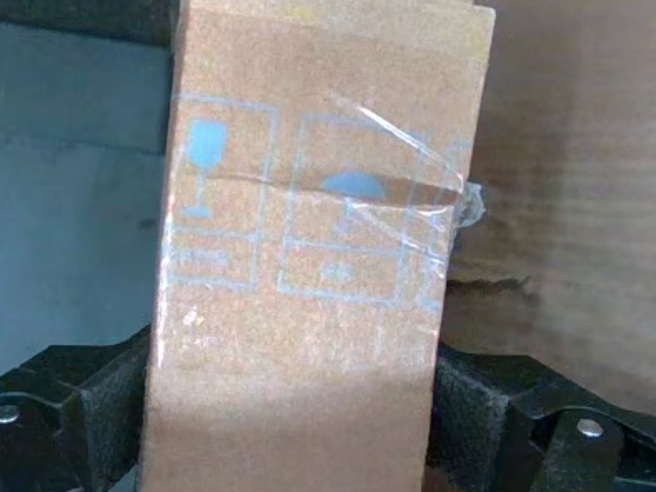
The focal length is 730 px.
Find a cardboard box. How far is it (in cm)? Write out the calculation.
Location: (330, 50)
Endpoints: (159, 285), (438, 320)
Apparent size = sqrt((438 - 159)^2 + (320 - 285)^2) = 281 px
Actual size: about 4.9 cm
Depth = focal length * actual size / apparent size = 730 * 4.9 / 281 = 12.7 cm
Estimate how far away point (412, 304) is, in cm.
12.7
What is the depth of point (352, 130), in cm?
12.3
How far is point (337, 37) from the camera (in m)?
0.120
